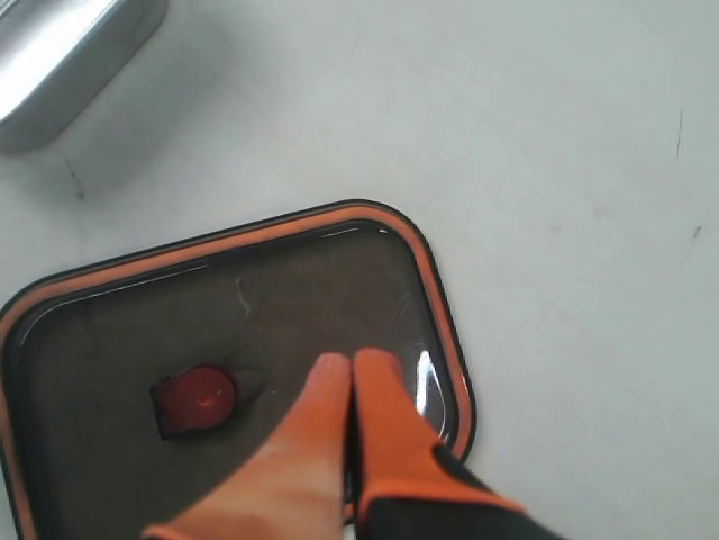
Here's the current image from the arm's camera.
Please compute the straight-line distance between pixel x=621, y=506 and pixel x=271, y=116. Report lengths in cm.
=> about 27.6 centimeters
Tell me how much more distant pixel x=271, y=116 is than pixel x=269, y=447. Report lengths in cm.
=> about 21.7 centimeters
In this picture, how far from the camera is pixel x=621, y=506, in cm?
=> about 29.3 centimeters
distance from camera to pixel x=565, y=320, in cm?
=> about 30.1 centimeters
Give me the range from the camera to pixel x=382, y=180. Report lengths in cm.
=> about 29.9 centimeters
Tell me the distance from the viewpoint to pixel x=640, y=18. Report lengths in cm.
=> about 32.7 centimeters
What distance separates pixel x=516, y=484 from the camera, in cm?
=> about 28.8 centimeters
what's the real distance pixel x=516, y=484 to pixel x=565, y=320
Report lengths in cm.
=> about 8.9 centimeters
